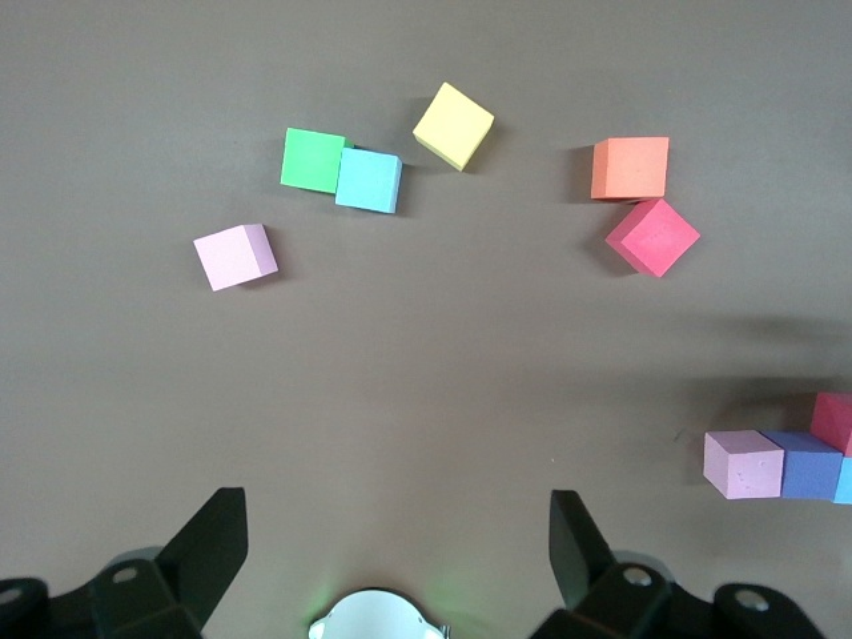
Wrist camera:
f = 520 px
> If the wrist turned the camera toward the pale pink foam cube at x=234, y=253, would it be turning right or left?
left
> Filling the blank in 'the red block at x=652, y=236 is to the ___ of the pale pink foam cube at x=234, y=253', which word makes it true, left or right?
right
